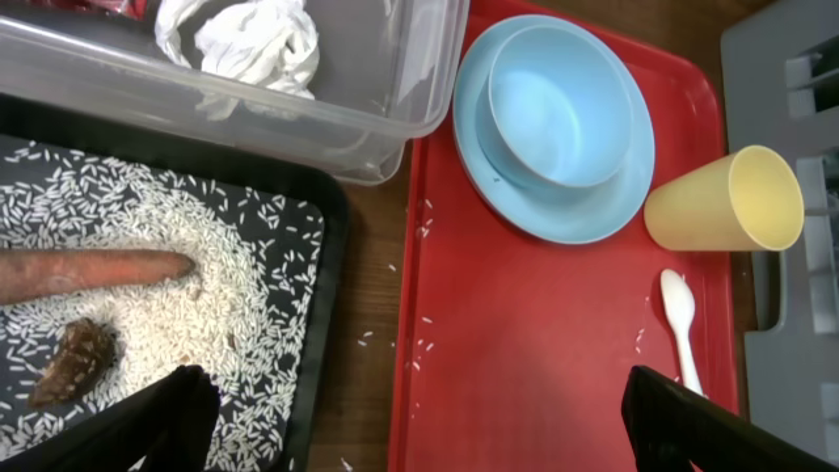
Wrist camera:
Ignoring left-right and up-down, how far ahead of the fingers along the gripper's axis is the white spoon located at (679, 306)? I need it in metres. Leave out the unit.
0.224
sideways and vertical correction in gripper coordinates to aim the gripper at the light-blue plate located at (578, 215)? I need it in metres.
right: 0.127, then down: 0.061
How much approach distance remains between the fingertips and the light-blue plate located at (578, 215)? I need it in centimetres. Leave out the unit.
24.2
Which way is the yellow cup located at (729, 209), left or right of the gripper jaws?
right
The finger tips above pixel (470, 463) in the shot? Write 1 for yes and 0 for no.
1
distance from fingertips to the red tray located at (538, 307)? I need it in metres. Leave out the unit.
0.242
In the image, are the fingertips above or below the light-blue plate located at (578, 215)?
below
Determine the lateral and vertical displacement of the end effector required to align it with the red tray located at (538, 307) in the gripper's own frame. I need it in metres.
right: 0.089, then down: 0.116
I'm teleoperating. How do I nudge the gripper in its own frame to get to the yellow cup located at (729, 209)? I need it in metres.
right: 0.212, then down: 0.037, then forward: 0.196
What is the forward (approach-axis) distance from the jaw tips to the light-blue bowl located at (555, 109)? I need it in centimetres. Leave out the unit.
29.0
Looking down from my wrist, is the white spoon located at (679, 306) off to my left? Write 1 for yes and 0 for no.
0
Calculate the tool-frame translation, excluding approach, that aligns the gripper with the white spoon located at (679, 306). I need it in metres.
right: 0.219, then down: 0.136
